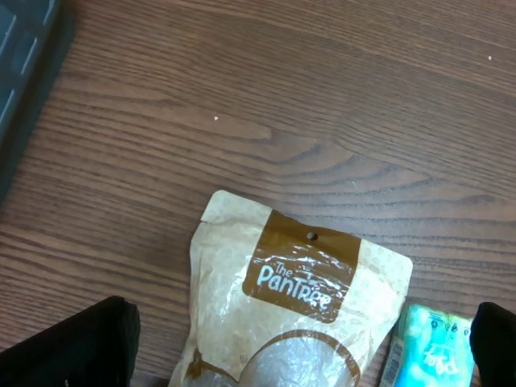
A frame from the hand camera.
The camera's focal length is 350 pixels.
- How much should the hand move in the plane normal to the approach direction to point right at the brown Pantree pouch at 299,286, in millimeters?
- 1 mm to the left; 83 mm down.
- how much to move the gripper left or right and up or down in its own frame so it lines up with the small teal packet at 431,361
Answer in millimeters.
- 86 mm to the right; 128 mm down.
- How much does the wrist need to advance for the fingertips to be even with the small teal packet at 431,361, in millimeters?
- 87 mm.
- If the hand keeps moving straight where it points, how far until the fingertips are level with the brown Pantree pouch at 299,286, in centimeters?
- 10.9 cm.
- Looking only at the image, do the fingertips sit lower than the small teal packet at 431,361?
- No.
